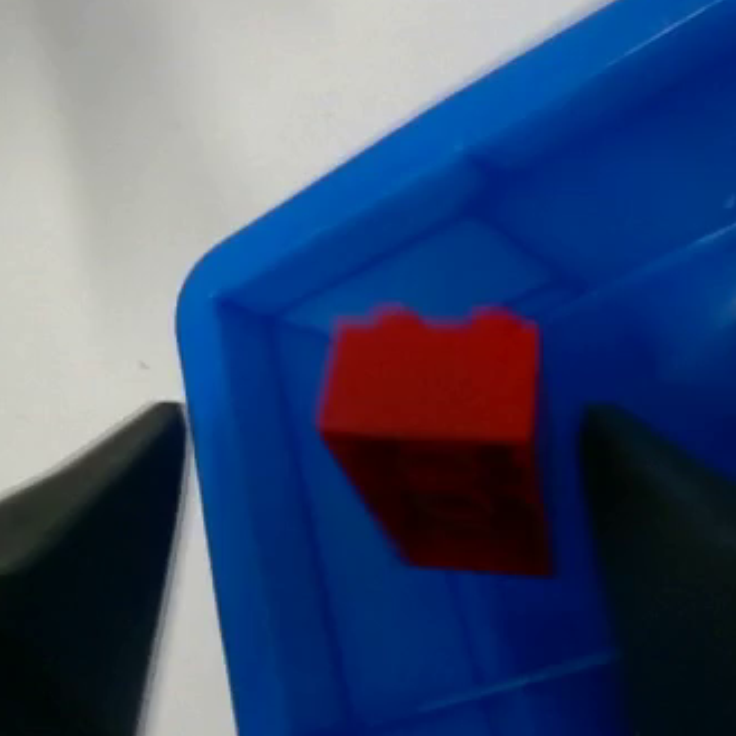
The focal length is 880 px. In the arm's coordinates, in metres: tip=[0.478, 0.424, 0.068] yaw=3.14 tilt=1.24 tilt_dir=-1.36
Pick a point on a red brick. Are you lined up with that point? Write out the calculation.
Red brick: pixel (432, 437)
Where the gripper would land, going straight down: (382, 427)
Error right in the image ~ 0.019 m
Error up in the image ~ -0.006 m
Image right, in the arm's axes = (cos(yaw), sin(yaw)) = (cos(3.14), sin(3.14)) = (-1.000, 0.002)
Image up, in the arm's axes = (-sin(yaw), cos(yaw)) = (-0.002, -1.000)
Move = error right * image right + error up * image up = 0.019 * (-1.000, 0.002) + (-0.006) * (-0.002, -1.000) = (-0.019, 0.006) m
Goal = tip + move = (0.478, 0.424) + (-0.019, 0.006) = (0.459, 0.430) m
Length of the move = sqrt((-0.019)**2 + 0.006**2) = 0.01992 m
Lined up (within 0.02 m)? 0.01992 < 0.02, so yes
